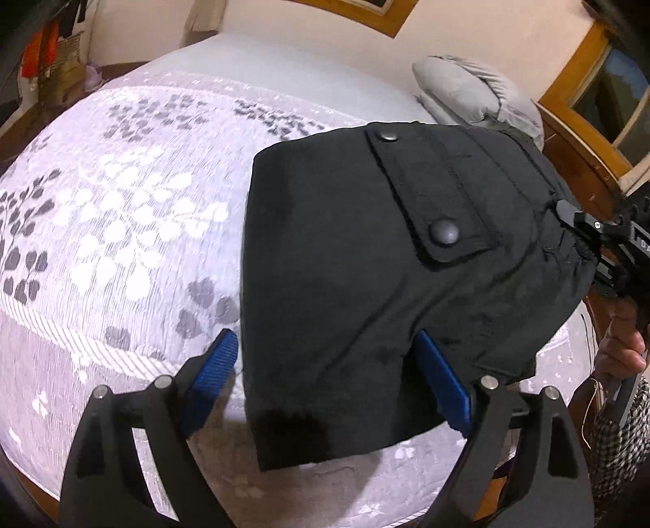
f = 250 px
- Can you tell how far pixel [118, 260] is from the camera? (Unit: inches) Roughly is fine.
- 6 inches.
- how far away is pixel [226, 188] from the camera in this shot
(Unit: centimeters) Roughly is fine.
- 24 centimeters.
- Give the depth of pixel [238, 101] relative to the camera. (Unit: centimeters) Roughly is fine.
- 38 centimeters.
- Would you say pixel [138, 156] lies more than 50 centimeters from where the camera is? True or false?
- False.
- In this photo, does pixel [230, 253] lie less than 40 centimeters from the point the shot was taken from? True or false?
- True.
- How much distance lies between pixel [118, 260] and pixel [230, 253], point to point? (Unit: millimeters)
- 101 millimeters.
